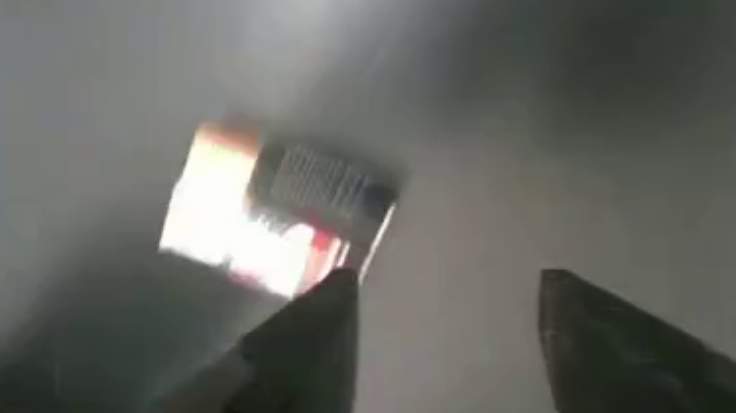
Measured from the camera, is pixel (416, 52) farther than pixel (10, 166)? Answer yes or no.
No.
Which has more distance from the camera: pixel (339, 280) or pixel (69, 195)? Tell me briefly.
pixel (69, 195)
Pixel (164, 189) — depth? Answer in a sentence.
That's 17.4 centimeters.
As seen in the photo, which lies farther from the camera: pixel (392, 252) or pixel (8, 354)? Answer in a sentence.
Pixel (8, 354) is further.
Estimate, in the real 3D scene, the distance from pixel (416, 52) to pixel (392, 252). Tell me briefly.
Looks like 5.4 centimeters.
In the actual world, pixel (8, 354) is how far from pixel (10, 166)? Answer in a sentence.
My estimate is 6.8 centimeters.
